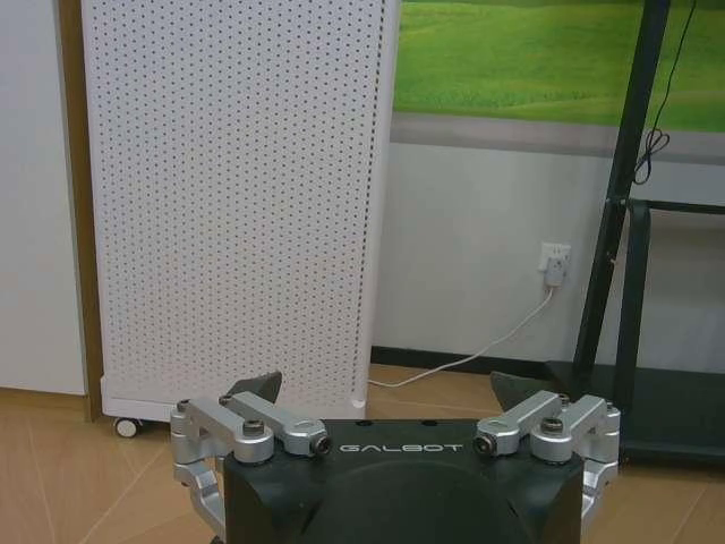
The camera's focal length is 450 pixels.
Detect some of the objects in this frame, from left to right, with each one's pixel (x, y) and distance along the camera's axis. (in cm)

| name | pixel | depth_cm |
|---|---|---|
| white pegboard panel | [238, 147] | 80.2 |
| white wall socket | [548, 249] | 132.2 |
| green grass picture | [549, 60] | 120.8 |
| white power adapter | [555, 269] | 130.5 |
| black cable | [656, 139] | 117.5 |
| black metal frame | [668, 415] | 107.7 |

